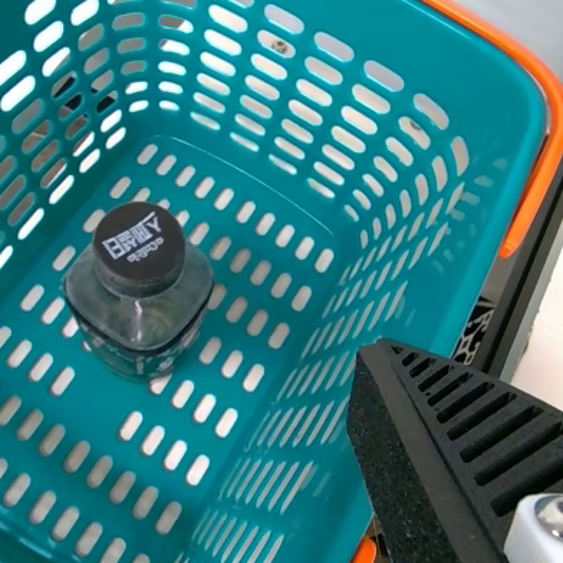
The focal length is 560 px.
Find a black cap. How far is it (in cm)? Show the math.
Pixel: (138, 242)
Edge pixels: (139, 203), (139, 295)
Span in the image = 295 - 203 = 92 px
Real span: about 4.1 cm
Distance from the camera = focal length * real span / span in the image = 560 * 4.1 / 92 = 25.0 cm
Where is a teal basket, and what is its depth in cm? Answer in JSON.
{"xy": [332, 137], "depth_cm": 37.6}
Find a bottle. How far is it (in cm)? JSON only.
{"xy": [138, 287], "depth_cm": 23.8}
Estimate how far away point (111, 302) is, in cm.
26.1
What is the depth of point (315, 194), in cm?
42.4
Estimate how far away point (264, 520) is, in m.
0.25
